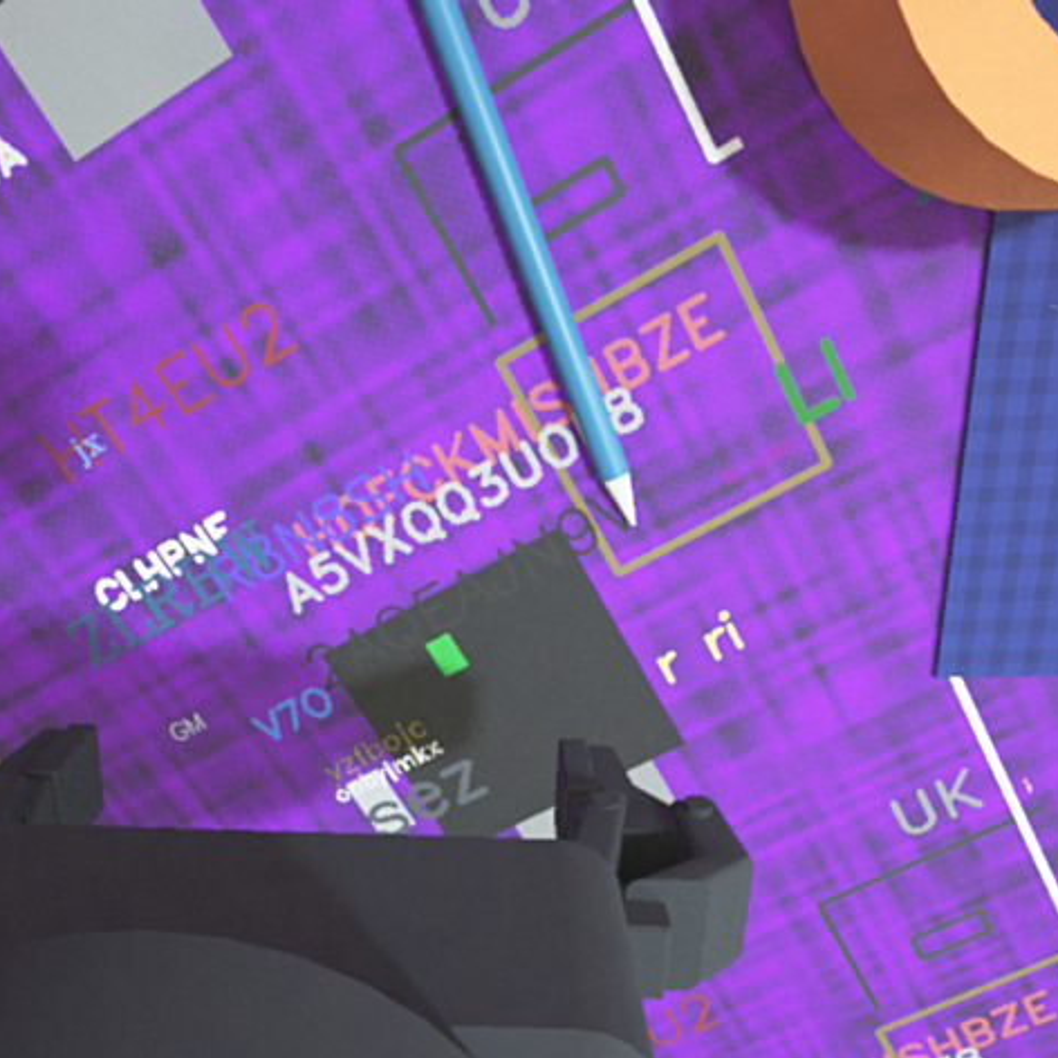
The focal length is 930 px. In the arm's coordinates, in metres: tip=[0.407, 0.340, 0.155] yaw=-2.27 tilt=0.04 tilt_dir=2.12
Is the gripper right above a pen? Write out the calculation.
Pen: at (527, 243)
Where the gripper would land: (374, 635)
Offset right in the picture ≈ 0.035 m
Offset up in the picture ≈ 0.096 m
Picture right, in the arm's axes = (cos(yaw), sin(yaw)) = (cos(-2.27), sin(-2.27)) = (-0.644, -0.765)
Picture up, in the arm's axes = (-sin(yaw), cos(yaw)) = (0.765, -0.644)
Move = offset right × picture right + offset up × picture up = 0.035 × (-0.644, -0.765) + 0.096 × (0.765, -0.644) = (0.051, -0.089) m
Target = tip + move = (0.407, 0.340) + (0.051, -0.089) = (0.458, 0.251) m
Length of the move = √(0.051² + (-0.089)²) = 0.103 m
Lined up (within 0.02 m)? 0.103 ≥ 0.02, so no
